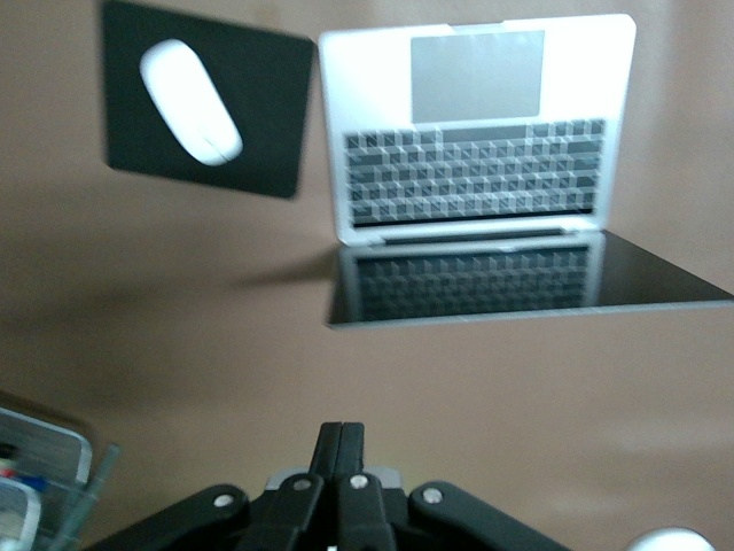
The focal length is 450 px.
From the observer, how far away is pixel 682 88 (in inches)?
17.74

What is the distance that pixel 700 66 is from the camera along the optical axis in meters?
0.443

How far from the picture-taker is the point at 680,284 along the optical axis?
345mm

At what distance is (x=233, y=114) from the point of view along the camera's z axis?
452 mm

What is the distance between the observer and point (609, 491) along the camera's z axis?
665 mm

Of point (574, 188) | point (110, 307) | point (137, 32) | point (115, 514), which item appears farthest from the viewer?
point (115, 514)

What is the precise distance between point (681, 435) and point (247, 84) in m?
0.726

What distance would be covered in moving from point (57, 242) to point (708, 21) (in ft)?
2.350

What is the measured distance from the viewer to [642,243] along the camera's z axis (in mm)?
514

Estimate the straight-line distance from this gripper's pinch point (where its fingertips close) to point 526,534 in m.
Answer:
0.083

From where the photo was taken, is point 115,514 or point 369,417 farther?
point 115,514

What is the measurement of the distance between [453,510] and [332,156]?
41.2 centimetres

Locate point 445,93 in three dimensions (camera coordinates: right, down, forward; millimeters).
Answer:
(75, -187, 444)

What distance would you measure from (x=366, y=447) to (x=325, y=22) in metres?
0.522

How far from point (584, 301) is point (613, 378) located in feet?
1.046

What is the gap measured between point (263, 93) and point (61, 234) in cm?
28.2

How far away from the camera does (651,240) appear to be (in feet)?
1.682

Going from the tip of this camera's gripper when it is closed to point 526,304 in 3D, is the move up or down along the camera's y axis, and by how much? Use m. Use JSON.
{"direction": "up", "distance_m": 0.044}

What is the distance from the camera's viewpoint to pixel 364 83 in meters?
0.439

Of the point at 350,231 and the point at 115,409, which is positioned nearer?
the point at 350,231

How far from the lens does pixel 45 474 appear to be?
1.976ft

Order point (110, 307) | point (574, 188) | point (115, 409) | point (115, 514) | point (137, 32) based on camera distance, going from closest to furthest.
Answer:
point (137, 32) < point (574, 188) < point (110, 307) < point (115, 409) < point (115, 514)

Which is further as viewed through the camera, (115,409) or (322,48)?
(115,409)

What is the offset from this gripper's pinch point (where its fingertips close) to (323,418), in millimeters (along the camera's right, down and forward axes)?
(-53, 124, 437)

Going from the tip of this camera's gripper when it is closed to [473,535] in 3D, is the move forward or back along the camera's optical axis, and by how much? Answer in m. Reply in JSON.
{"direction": "back", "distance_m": 0.070}

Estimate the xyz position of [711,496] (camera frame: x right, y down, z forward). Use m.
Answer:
(0.519, 0.328, 0.672)

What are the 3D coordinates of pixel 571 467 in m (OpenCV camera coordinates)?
(0.294, 0.274, 0.645)
